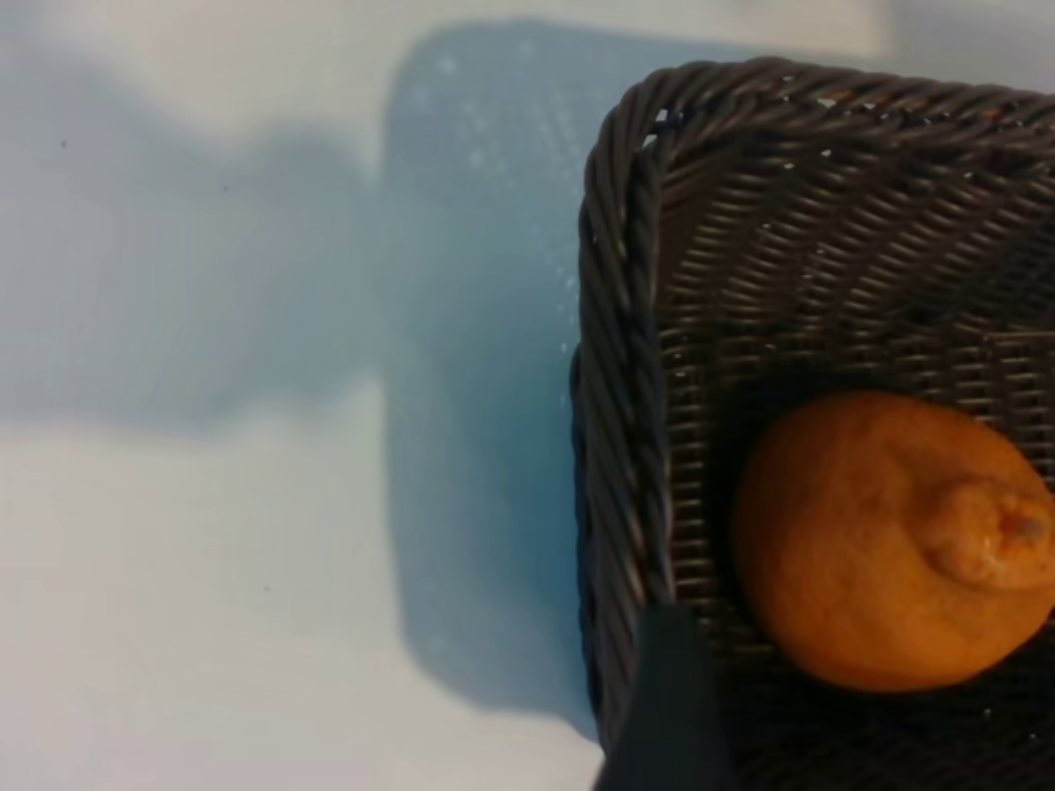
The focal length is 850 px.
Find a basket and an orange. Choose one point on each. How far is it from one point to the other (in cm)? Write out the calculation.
Basket: at (803, 231), depth ≈ 24.6 cm
Orange: at (895, 523), depth ≈ 22.3 cm
Offset in the image plane ≈ 8.1 cm
Depth offset = 24.6 - 22.3 = 2.3 cm
Distance = √(offset in the image plane² + depth offset²) = √(8.1² + 2.3²) = 8.4 cm
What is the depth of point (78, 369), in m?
0.232
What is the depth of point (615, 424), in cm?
17.9
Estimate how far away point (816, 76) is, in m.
0.200
